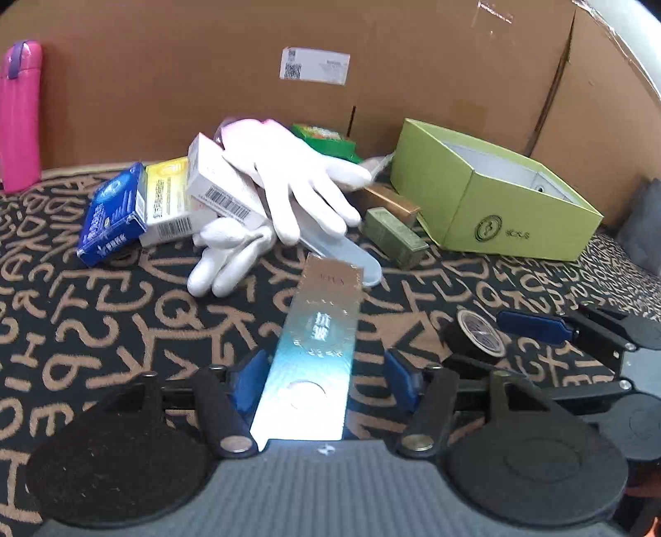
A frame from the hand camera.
Input: The long silvery box @ <313, 355> to the spot at <306, 57>, how far?
Output: approximately 33.0 centimeters
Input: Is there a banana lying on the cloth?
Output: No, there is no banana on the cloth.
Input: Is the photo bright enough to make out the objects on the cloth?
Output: Yes, the scene is lit well enough to see the objects clearly.
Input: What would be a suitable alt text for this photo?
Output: A robot gripper faces small boxes, white gloves and other items on a black and tan letter-patterned cloth, with cardboard behind.
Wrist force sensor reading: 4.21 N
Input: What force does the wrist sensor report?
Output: 4.21 N
Input: Quick sanity check: the blue carton @ <111, 215> more than 10 centimeters out from the camera?
Output: yes
